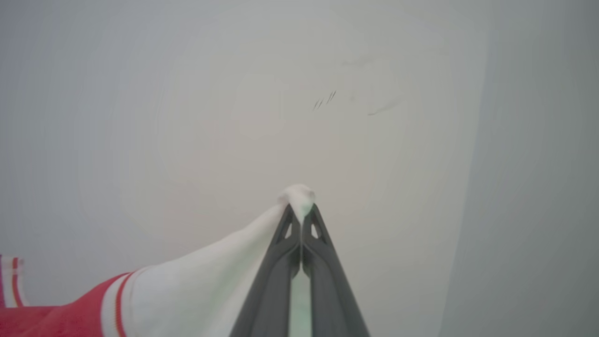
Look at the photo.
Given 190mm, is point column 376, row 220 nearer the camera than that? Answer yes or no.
No

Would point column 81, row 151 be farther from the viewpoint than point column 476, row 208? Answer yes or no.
Yes

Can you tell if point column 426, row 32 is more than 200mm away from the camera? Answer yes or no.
Yes

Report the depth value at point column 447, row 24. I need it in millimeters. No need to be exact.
319mm

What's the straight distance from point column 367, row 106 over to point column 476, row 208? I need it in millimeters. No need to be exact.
219mm

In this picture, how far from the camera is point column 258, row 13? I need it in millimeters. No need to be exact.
345mm

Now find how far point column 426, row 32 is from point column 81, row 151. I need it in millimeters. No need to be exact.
590mm

